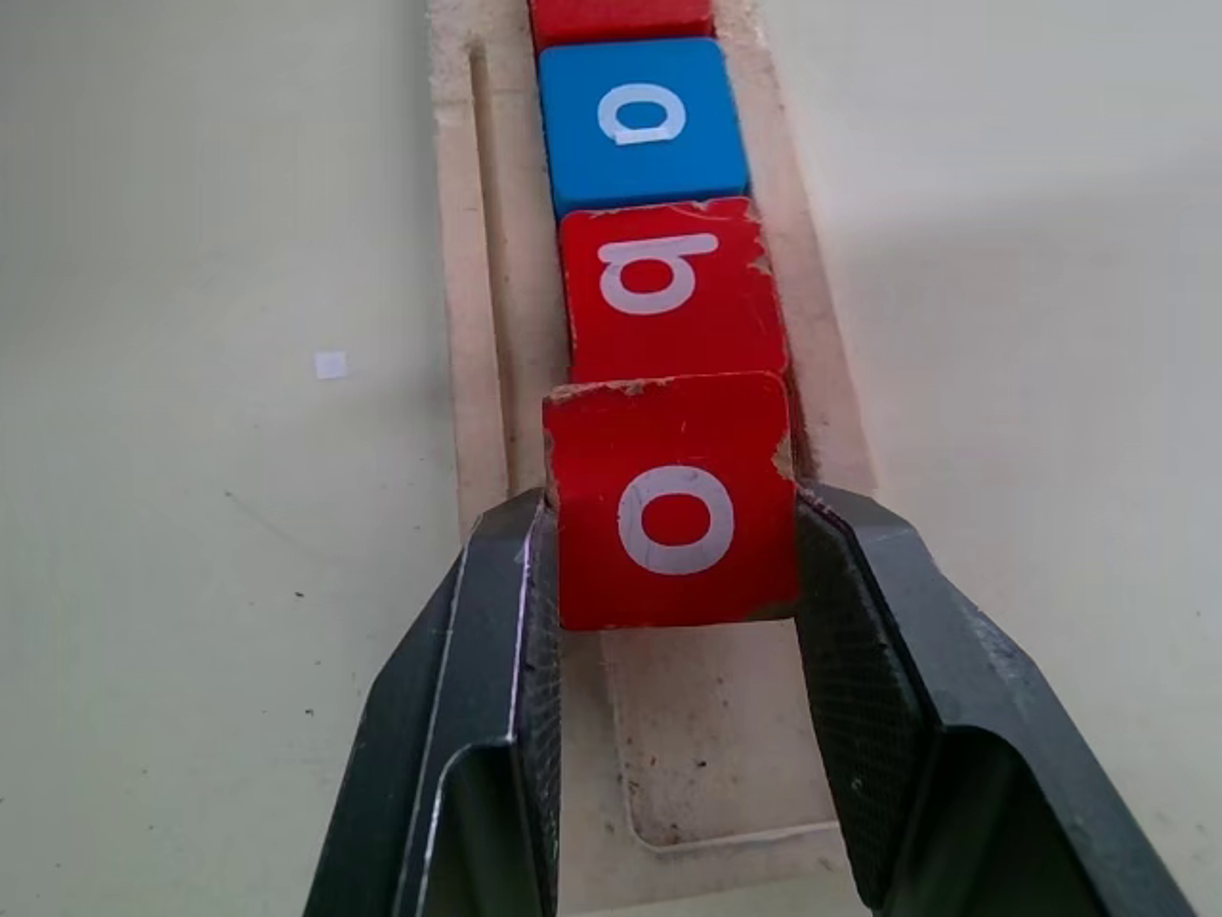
- the blue block at (638, 113), width
[centimeters]
- About 3.1 cm, judging by the image.
- Where along the depth axis is the blue block at (638, 113), counting from the camera? [centimeters]
- Roughly 12.3 cm from the viewpoint.
